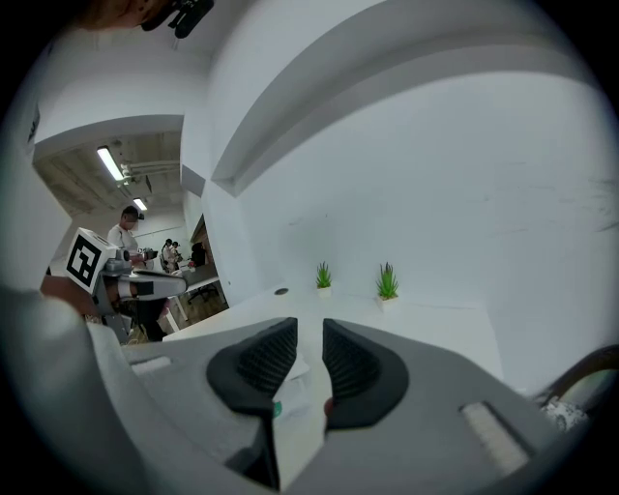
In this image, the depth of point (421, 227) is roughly 11.8 inches.
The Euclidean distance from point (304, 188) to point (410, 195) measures 14.1 inches.
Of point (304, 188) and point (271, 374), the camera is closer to point (271, 374).
